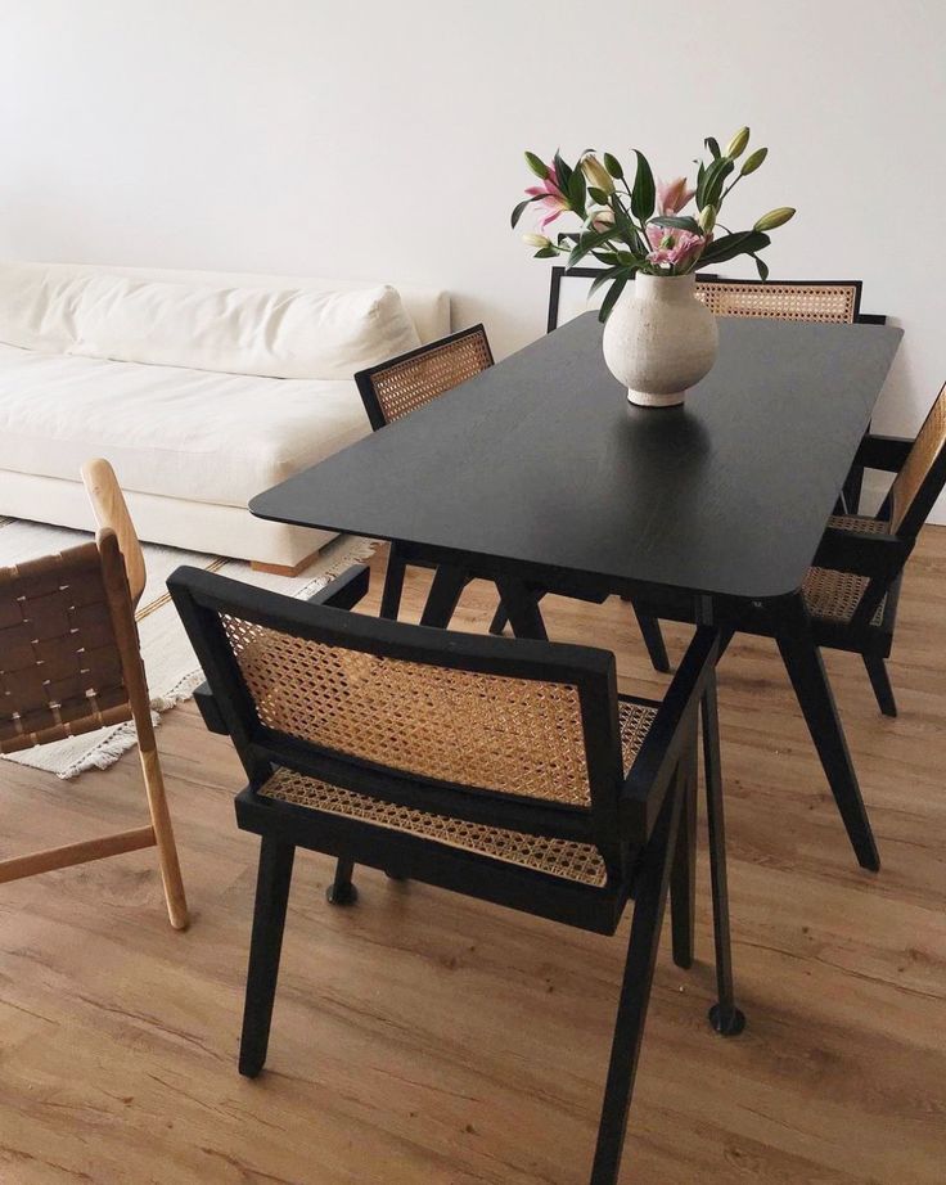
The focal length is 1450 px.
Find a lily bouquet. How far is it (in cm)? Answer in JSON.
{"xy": [647, 215], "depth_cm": 214.2}
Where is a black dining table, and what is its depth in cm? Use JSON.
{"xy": [630, 489], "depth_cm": 197.1}
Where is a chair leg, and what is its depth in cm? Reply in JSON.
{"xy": [634, 991], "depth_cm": 178.5}
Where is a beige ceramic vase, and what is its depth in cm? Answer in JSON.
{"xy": [660, 339], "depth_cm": 216.4}
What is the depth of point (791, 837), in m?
2.402
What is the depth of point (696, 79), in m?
3.412
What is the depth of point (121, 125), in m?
4.380
